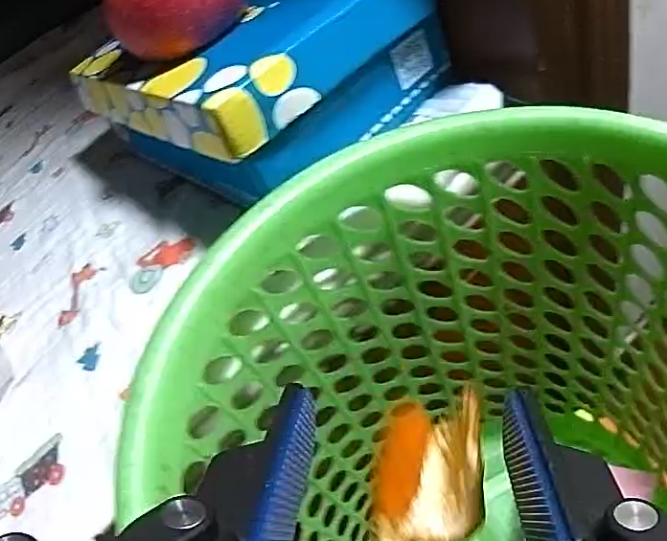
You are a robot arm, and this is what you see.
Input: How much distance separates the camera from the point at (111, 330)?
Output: Somewhere near 30.6cm.
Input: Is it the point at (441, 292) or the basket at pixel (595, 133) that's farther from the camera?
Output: I think the point at (441, 292).
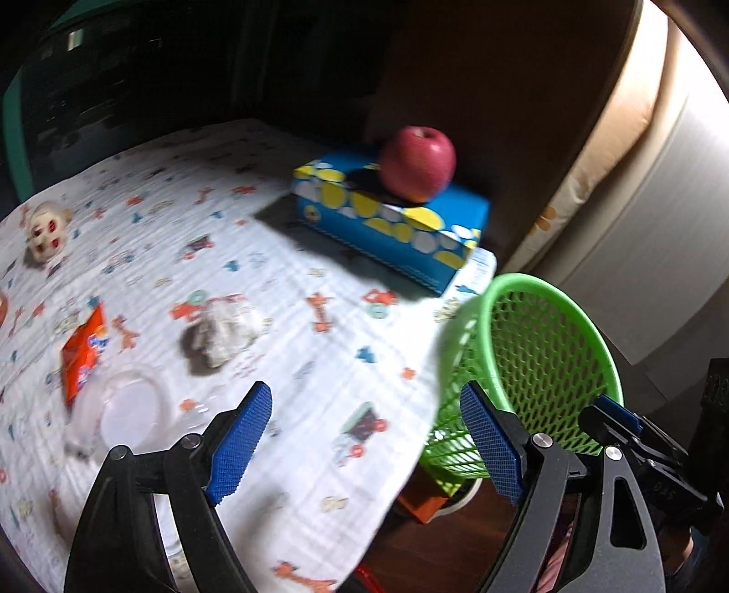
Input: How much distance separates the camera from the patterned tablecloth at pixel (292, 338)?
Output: Somewhere near 26.0cm.
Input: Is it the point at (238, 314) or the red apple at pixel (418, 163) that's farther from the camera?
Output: I think the red apple at pixel (418, 163).
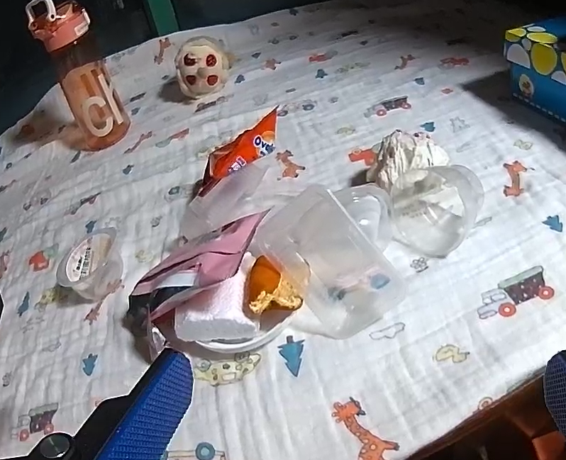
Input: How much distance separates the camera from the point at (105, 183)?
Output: Somewhere near 51.3cm.
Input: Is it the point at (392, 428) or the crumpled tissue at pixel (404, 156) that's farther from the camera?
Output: I think the crumpled tissue at pixel (404, 156).
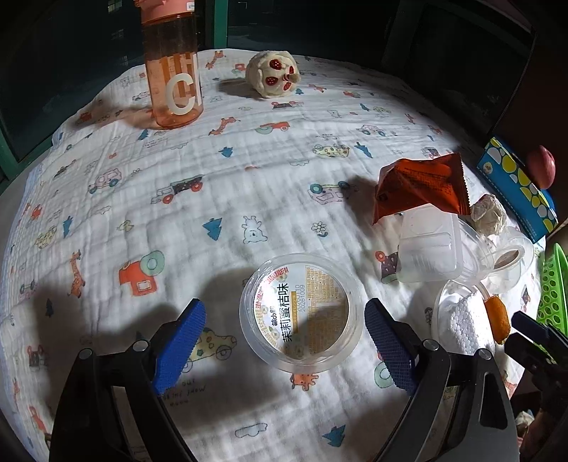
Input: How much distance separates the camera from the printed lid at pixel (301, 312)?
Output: Somewhere near 11.8cm.
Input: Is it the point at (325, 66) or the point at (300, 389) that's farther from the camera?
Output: I think the point at (325, 66).
